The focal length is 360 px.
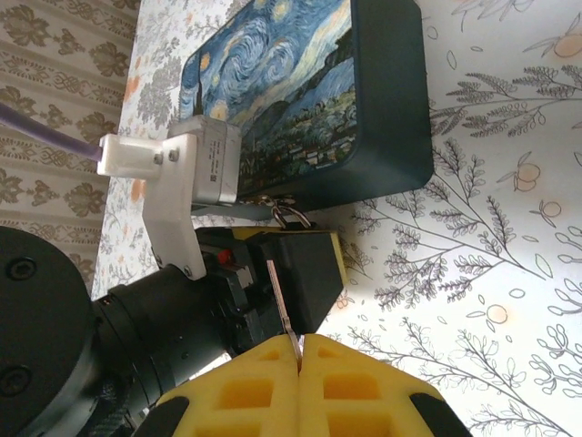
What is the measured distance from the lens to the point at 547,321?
6.14 inches

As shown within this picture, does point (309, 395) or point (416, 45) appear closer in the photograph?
point (309, 395)

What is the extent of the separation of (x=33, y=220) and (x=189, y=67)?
551 millimetres

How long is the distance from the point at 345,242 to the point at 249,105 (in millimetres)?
109

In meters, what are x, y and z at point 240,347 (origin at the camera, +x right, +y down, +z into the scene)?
(-0.026, 0.063, 0.174)

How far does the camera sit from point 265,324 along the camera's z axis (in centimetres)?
16.6

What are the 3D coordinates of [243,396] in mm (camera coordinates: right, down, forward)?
(-11, 37, 74)

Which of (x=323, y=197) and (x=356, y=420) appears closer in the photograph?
(x=356, y=420)

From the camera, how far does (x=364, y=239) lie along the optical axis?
232 millimetres

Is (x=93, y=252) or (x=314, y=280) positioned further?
(x=93, y=252)

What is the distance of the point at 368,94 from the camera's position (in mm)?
156

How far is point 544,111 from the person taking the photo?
16.7 centimetres

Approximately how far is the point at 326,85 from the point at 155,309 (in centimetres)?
13.0

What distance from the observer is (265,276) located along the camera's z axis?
0.594ft

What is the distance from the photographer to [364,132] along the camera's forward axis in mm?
151

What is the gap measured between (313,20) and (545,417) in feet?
0.701

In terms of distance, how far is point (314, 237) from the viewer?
0.629ft
